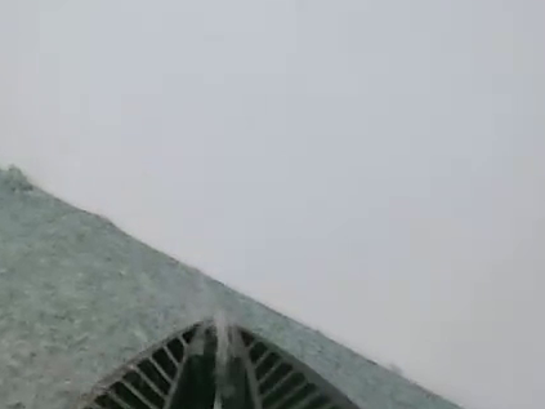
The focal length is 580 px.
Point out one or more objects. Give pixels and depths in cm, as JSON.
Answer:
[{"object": "pale wall", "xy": [348, 102], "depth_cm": 43.4}]

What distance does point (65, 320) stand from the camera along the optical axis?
1.327ft

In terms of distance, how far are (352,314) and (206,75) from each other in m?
0.23

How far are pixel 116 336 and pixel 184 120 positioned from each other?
18.4 centimetres

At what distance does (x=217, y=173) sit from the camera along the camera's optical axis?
0.49m

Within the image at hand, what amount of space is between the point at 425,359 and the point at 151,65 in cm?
32.5

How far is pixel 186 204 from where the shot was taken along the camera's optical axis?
1.655 ft

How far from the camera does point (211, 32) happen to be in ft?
1.49

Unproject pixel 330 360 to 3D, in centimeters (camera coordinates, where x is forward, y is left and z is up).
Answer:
(45.9, -4.6, -12.4)

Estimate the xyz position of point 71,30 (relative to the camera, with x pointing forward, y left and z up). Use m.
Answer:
(0.495, 0.171, 0.148)

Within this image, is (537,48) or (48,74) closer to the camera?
(537,48)

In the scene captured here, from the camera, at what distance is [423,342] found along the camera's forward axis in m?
0.46

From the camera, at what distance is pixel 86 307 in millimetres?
424

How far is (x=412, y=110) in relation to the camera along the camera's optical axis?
418 mm

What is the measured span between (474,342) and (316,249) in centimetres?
13.9

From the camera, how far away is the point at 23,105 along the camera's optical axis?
0.53m

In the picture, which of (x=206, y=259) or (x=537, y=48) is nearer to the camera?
(x=537, y=48)
